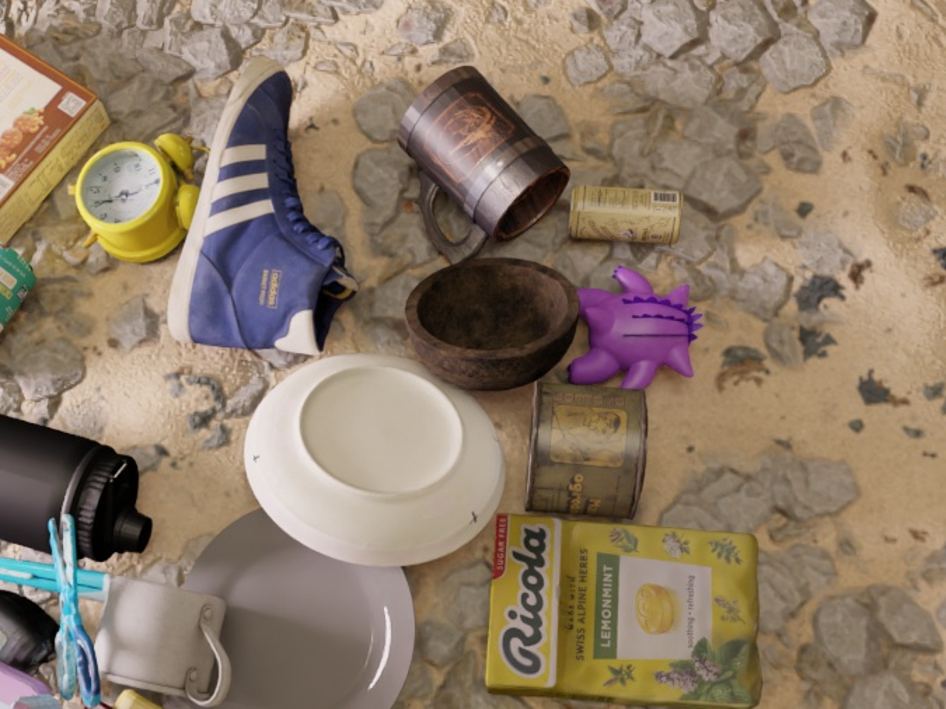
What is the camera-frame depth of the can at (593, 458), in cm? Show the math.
Edges: (585, 385), (586, 517)
Real size parallel to the image plane ≈ 9.0 cm
Apparent size = √((586 − 585)² + (517 − 385)²) = 132 px
Focal length ≈ 1290 px
Depth = focal length × real size / apparent size = 1290 × 9.0 / 132 = 88.0 cm
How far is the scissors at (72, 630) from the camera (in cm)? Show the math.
Edges: (67, 513), (85, 708)
Real size parallel to the image plane ≈ 12.6 cm
Apparent size = √((85 − 67)² + (708 − 513)²) = 196 px
Depth = focal length × real size / apparent size = 1290 × 12.6 / 196 = 82.9 cm
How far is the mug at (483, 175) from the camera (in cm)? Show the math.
Edges: (414, 100), (532, 226)
Real size parallel to the image plane ≈ 12.9 cm
Apparent size = √((532 − 414)² + (226 − 100)²) = 173 px
Depth = focal length × real size / apparent size = 1290 × 12.9 / 173 = 96.2 cm
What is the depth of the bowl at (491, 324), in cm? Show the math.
Edges: (404, 319), (578, 319)
Real size parallel to the image plane ≈ 12.4 cm
Apparent size = 578 − 404 = 174 px
Depth = focal length × real size / apparent size = 1290 × 12.4 / 174 = 91.9 cm
